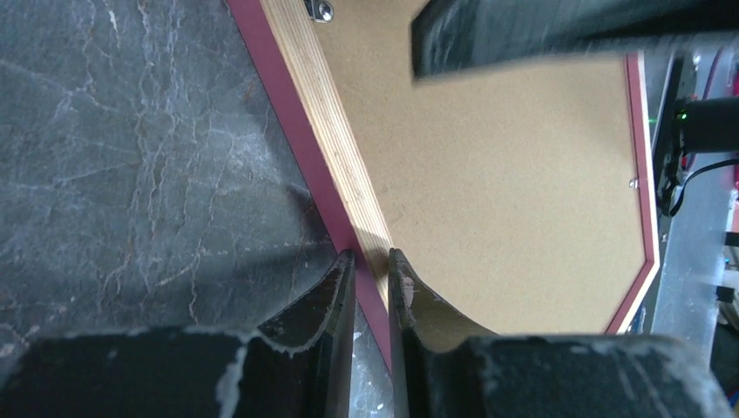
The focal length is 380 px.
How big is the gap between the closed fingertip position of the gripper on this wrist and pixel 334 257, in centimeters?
1.7

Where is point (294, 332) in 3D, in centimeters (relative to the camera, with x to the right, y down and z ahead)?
(-1.5, 2.3, 7.2)

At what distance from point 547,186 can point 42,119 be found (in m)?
0.254

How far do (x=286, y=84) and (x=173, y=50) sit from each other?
3.4 cm

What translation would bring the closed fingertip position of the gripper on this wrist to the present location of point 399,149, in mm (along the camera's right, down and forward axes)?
(12, -45, 16)

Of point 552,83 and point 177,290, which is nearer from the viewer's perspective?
point 177,290

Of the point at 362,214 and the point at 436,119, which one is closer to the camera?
the point at 362,214

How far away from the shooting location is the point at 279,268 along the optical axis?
0.142 m

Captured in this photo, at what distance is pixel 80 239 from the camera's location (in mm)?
103

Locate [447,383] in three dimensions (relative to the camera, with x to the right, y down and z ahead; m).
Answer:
(0.009, 0.022, 0.048)

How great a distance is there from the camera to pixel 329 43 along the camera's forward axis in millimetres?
139

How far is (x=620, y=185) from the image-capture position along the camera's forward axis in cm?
33.9

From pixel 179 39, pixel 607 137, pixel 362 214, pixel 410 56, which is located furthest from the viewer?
pixel 607 137

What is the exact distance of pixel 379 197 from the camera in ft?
0.525

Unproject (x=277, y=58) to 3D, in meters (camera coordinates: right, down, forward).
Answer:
(-0.031, -0.048, 0.118)

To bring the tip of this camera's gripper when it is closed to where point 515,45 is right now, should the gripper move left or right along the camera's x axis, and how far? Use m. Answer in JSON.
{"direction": "right", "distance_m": 0.031}

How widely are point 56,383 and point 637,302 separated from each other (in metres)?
0.448

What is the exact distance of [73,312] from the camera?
0.340 ft

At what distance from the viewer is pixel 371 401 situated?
0.177 meters

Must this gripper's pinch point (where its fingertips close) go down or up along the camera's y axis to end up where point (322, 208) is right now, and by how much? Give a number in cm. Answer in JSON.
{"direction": "up", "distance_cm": 1.9}

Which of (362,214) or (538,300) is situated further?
(538,300)

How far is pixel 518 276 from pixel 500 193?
0.188 feet

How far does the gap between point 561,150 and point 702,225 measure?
52.0cm

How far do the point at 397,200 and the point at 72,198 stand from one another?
0.372 ft

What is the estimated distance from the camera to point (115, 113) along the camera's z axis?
0.347ft

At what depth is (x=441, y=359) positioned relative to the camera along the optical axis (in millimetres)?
43

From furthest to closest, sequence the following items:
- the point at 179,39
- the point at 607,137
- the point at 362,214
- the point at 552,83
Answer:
the point at 607,137 → the point at 552,83 → the point at 362,214 → the point at 179,39
